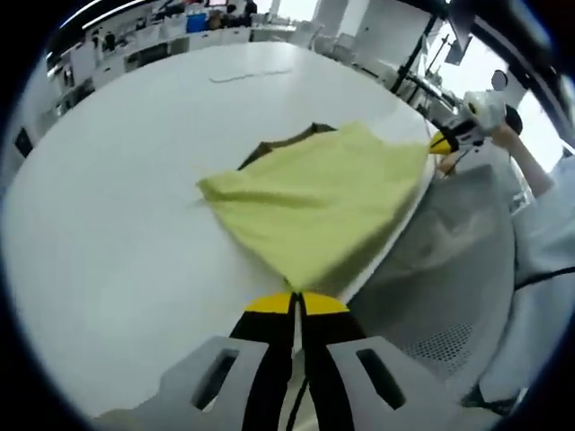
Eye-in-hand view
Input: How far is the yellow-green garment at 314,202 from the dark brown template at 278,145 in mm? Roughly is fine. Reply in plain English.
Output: Around 124 millimeters, point to point.
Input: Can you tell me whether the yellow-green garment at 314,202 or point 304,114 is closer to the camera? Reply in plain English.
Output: The yellow-green garment at 314,202, it seems.
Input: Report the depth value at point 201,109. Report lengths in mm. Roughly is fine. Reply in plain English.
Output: I'd estimate 326 millimeters.
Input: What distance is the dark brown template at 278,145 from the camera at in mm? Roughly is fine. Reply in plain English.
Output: 302 millimeters from the camera.
